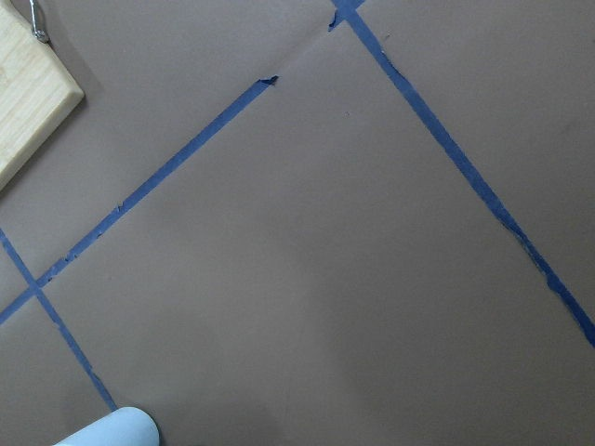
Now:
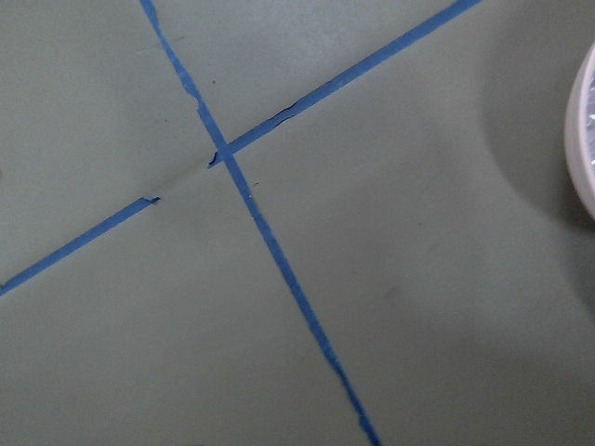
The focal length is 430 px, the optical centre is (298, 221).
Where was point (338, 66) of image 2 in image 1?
out of view
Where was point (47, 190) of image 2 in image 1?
[154, 95]
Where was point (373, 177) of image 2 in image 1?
out of view
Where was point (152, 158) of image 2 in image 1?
[263, 34]
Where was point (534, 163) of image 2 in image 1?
out of view
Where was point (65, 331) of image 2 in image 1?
[193, 242]
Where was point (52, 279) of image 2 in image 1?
[172, 189]
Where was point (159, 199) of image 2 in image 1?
[278, 77]
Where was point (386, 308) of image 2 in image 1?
[563, 147]
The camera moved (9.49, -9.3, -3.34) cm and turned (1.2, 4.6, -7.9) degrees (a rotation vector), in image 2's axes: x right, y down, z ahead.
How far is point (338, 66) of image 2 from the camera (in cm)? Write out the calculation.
Match in image 1: out of view, so can't triangulate
Depth by eye ≈ 35.0 cm
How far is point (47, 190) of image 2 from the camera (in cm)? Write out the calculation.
Match in image 1: (154, 95)
Lens distortion: small
Corrected for the turn = (154, 95) rotated by (-1.2, -4.6, 7.9) degrees = (134, 80)
Disparity in y = 80 - 190 = -110 px
Pixels from centre = 80 - 221 = -141 px
Depth = (focal length × move down - pixels from centre × move ahead) / disparity = (430 × (-9.3) - (-141) × (-3.34)) / (-110) = (-3999 - 470.94) / (-110) = -4469.94 / (-110) = 40.6 cm
